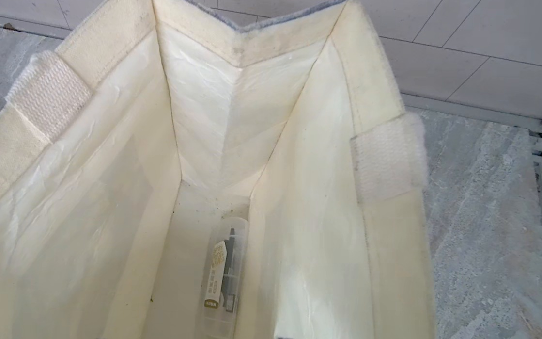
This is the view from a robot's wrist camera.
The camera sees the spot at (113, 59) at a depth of 0.184 m.
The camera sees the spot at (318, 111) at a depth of 0.241 m.
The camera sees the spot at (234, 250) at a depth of 0.395 m.
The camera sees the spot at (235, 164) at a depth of 0.337 m.
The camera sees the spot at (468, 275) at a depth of 0.463 m.
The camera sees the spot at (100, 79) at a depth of 0.181 m.
